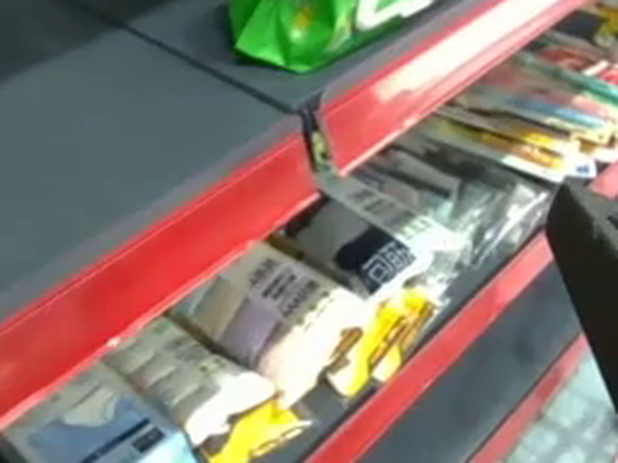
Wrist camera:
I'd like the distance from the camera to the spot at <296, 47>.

Somewhere near 17.5 in.

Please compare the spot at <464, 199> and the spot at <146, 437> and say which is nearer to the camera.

Closer: the spot at <146, 437>

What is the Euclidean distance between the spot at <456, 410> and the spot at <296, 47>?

Estimated: 36.0 in.

